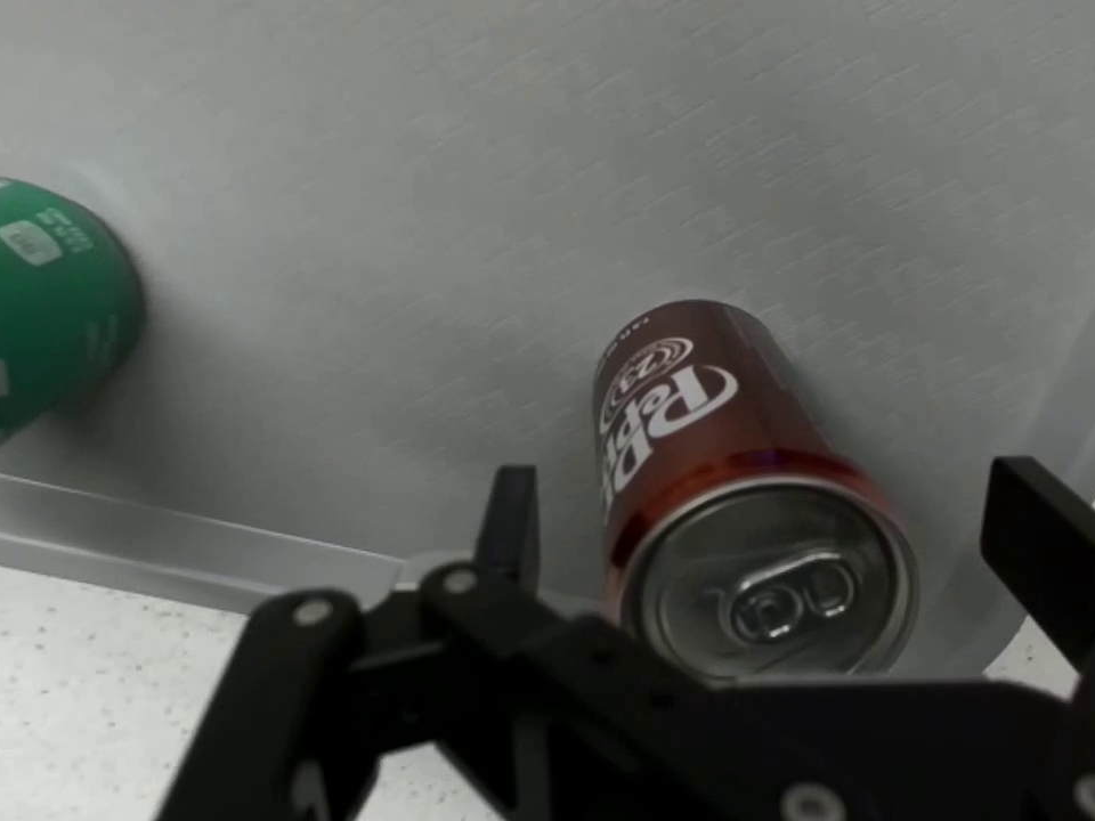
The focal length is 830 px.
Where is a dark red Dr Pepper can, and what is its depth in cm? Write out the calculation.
Position in the image: (762, 571)
Edges: (602, 498), (868, 479)
Size in pixels = sqrt((868 - 602)**2 + (498 - 479)**2) = 267 px
Actual size ~ 5.2 cm
Depth = focal length * actual size / size in pixels = 830 * 5.2 / 267 = 16.2 cm
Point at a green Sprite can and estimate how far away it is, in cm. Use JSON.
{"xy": [1, 275], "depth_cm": 17.5}
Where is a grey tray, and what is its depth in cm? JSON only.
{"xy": [412, 184], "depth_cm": 21.9}
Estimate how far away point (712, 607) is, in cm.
15.0
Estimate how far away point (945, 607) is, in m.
0.275
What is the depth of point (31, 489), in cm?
24.6
